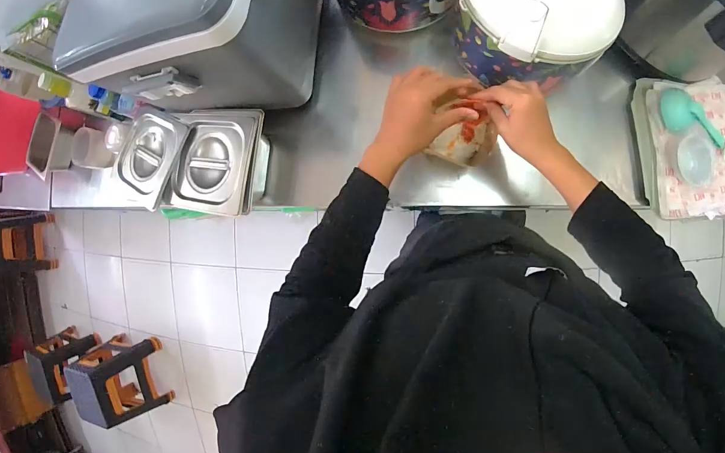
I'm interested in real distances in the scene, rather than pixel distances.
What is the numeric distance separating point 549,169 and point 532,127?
0.056 metres

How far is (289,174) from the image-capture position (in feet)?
2.350

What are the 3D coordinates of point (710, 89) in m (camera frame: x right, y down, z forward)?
(0.756, -0.303, 0.499)

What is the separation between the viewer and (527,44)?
38.8cm

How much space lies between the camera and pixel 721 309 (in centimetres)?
120.8

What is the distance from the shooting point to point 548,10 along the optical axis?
1.165 ft

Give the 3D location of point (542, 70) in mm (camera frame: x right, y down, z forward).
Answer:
(251, -224, 449)

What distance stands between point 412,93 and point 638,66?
0.531 m

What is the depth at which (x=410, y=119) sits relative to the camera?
416 millimetres

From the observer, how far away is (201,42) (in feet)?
1.077

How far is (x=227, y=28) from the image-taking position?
329 mm

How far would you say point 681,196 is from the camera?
1.727 feet

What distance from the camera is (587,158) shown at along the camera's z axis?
1.907 feet

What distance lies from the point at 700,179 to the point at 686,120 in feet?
0.408

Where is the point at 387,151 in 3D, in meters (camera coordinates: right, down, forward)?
(0.030, -0.090, 0.436)
